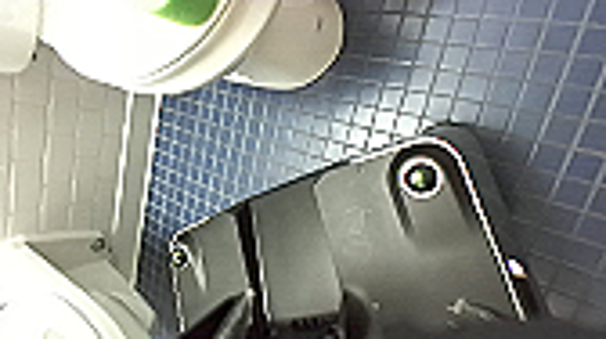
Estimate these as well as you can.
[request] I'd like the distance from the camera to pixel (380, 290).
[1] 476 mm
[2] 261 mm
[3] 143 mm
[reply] 1
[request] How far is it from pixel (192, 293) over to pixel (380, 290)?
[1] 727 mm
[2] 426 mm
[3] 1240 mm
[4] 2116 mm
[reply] 2
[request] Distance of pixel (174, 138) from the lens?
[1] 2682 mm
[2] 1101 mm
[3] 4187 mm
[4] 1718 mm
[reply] 2
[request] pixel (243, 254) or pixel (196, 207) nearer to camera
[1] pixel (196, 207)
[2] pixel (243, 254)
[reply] 2
